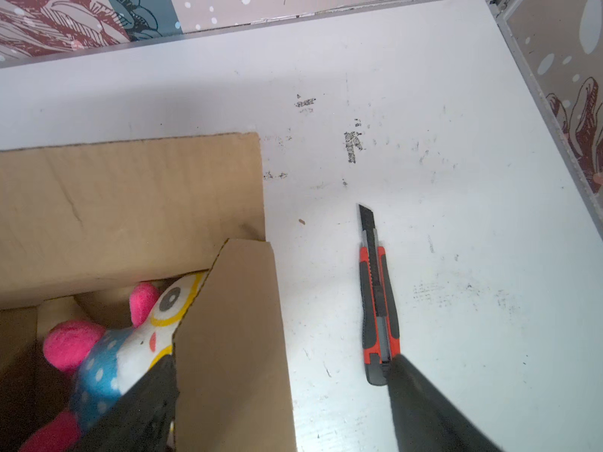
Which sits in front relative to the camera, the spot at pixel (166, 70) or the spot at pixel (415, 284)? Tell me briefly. The spot at pixel (415, 284), by the look of it.
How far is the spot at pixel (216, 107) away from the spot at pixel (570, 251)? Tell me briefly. Straight line: 504 millimetres.
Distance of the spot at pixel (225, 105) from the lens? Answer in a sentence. I'd say 364 millimetres.
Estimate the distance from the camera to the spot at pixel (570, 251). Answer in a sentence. The spot at pixel (570, 251) sits about 345 millimetres away.
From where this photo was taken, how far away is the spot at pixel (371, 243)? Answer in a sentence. The depth is 321 millimetres.
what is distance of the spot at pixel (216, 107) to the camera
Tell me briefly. Close to 362 millimetres.
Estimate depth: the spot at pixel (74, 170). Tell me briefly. Roughly 113 millimetres from the viewpoint.
